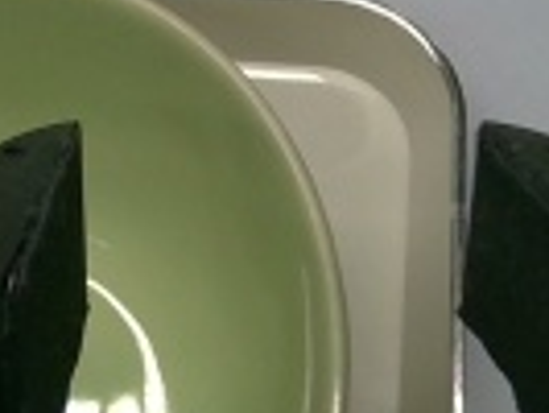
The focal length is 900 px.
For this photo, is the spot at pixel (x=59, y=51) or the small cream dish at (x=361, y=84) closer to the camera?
the spot at pixel (x=59, y=51)
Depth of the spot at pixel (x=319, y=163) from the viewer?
7.5 inches
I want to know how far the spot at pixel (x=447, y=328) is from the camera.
6.4 inches
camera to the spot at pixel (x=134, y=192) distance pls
6.0 inches
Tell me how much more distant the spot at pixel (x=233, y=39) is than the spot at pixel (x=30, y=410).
4.8 inches
